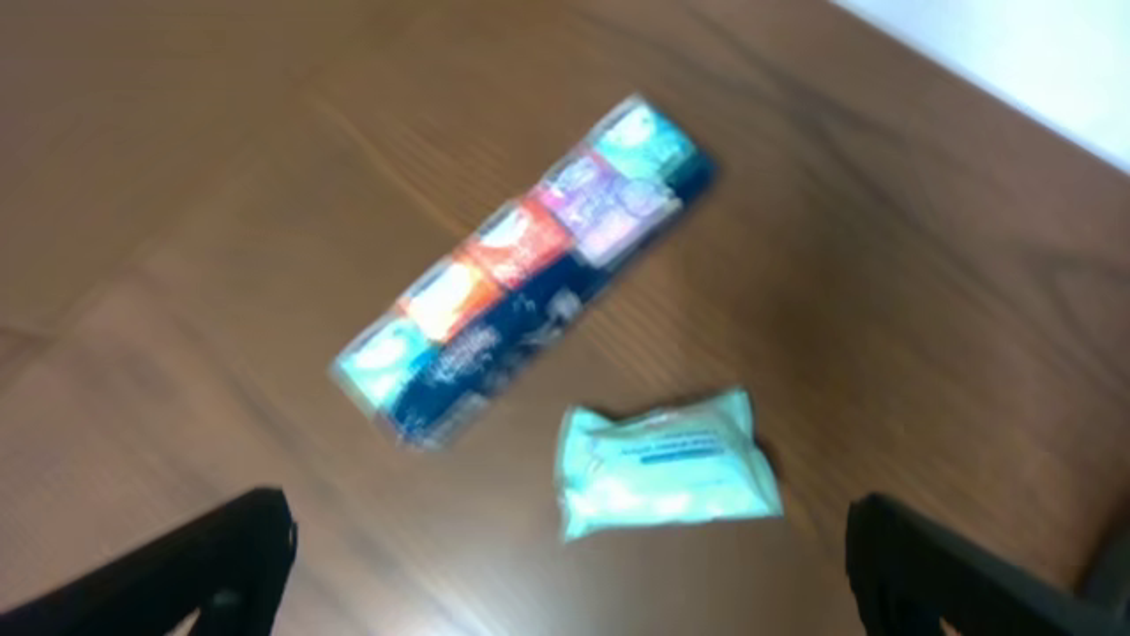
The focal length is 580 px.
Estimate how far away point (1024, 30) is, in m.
0.395
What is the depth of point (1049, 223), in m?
0.408
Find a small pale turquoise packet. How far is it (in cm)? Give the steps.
Pixel: (668, 467)
Edges: (557, 475), (759, 452)
Size in pixels = sqrt((759 - 557)^2 + (475 - 452)^2) = 203 px
True size ≈ 12.7 cm
Distance = focal length * true size / size in pixels = 580 * 12.7 / 203 = 36.3 cm
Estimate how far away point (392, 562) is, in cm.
37.6
